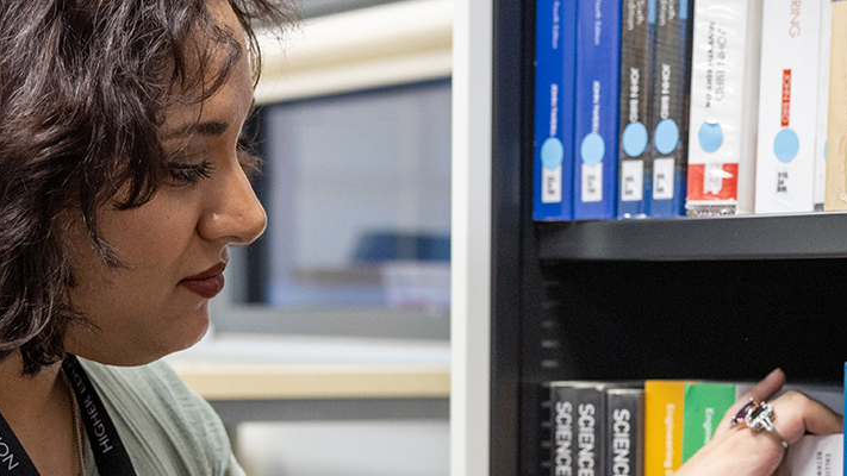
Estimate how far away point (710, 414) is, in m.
0.91
